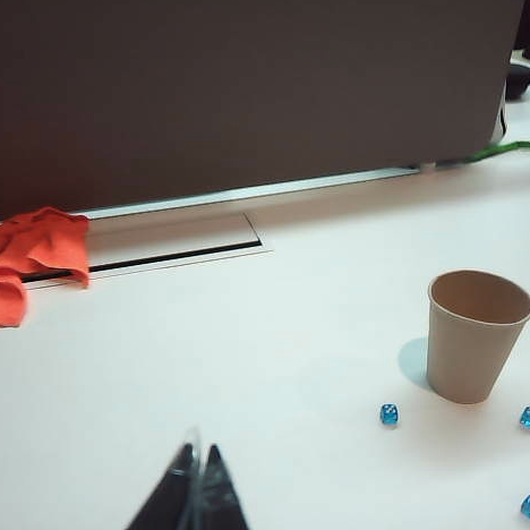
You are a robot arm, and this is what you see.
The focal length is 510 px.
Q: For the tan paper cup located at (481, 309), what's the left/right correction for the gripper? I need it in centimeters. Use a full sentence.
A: The lateral move that lines the hand up with the tan paper cup located at (481, 309) is 20.0 cm to the right.
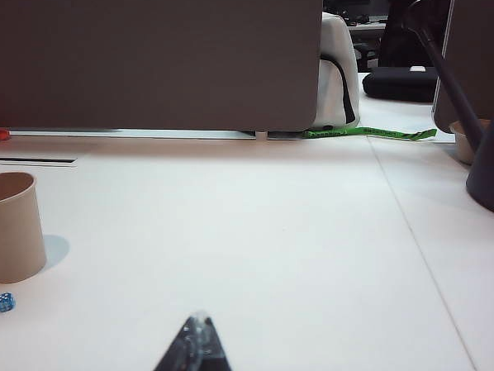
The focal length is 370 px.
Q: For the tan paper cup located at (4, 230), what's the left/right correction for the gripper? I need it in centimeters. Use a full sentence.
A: The lateral move that lines the hand up with the tan paper cup located at (4, 230) is 20.6 cm to the left.
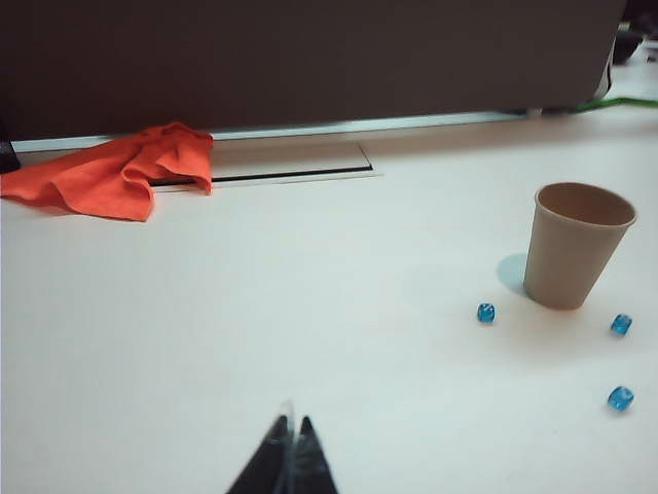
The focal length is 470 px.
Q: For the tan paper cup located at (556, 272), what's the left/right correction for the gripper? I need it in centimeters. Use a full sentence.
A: The lateral move that lines the hand up with the tan paper cup located at (556, 272) is 18.9 cm to the right.
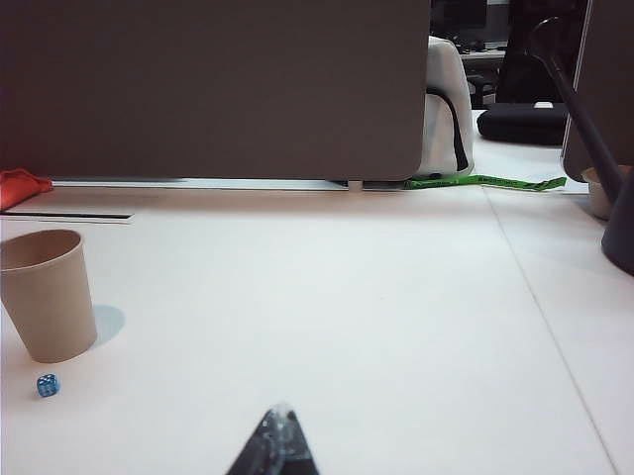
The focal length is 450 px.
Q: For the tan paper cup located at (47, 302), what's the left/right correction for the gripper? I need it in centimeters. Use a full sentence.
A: The lateral move that lines the hand up with the tan paper cup located at (47, 302) is 20.6 cm to the left.
